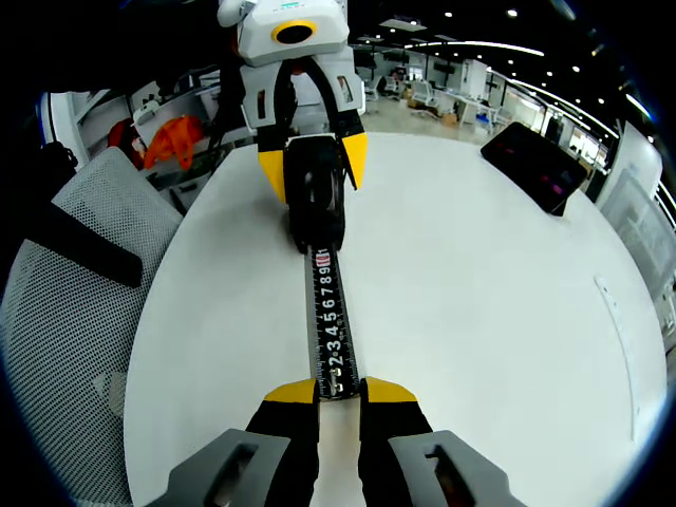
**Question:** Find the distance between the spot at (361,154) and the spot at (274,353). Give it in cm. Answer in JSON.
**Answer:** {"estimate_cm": 16.6}

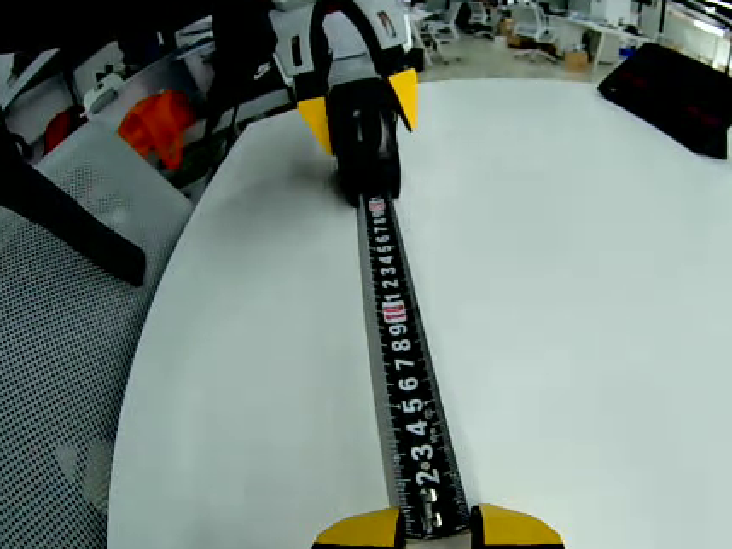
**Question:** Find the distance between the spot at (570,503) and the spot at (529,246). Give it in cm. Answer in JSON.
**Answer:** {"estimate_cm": 15.2}

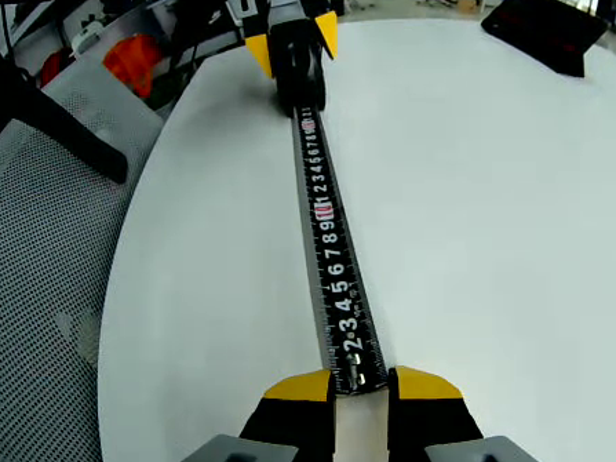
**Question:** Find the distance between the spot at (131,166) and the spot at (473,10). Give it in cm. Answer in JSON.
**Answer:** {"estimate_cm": 430.3}

